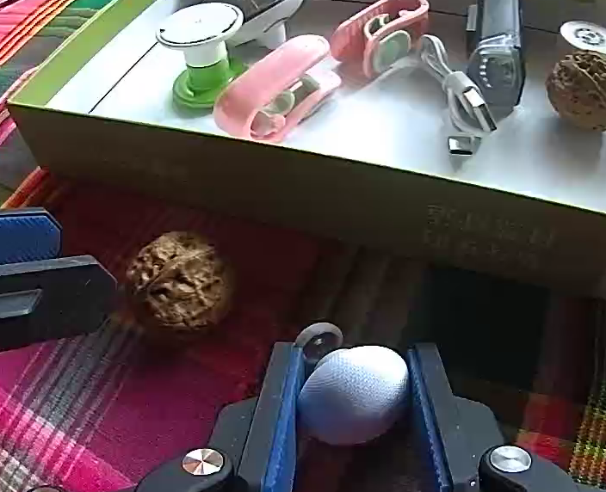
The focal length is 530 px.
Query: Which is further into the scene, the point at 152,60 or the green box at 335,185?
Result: The point at 152,60
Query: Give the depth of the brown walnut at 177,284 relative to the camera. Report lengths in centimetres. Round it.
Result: Approx. 13 cm
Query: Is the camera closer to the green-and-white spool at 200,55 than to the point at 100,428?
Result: No
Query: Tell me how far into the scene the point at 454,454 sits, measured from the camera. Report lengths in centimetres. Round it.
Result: Approx. 8 cm
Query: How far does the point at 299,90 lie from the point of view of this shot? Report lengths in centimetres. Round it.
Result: Approx. 19 cm
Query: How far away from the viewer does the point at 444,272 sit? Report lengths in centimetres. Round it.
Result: Approx. 14 cm
